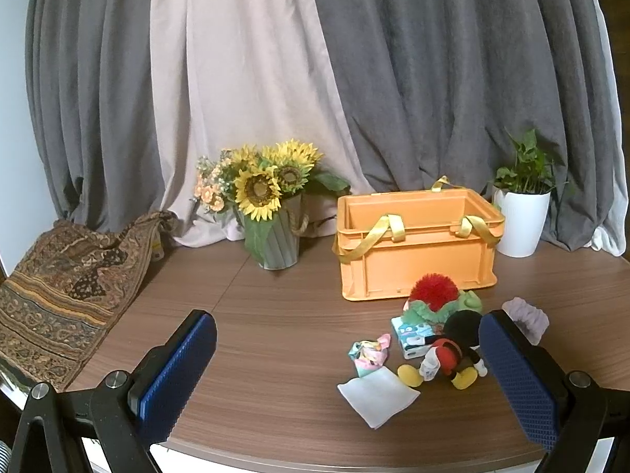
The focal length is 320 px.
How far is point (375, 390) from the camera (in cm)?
36.3
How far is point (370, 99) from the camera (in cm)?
68.1
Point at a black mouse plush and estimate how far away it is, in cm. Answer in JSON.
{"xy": [448, 349], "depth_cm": 35.3}
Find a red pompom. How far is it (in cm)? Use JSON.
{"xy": [429, 292], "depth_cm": 44.8}
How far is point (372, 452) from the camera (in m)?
0.284
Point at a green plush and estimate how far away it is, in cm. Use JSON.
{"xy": [464, 302], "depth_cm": 46.3}
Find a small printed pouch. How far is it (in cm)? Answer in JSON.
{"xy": [406, 333], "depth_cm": 43.4}
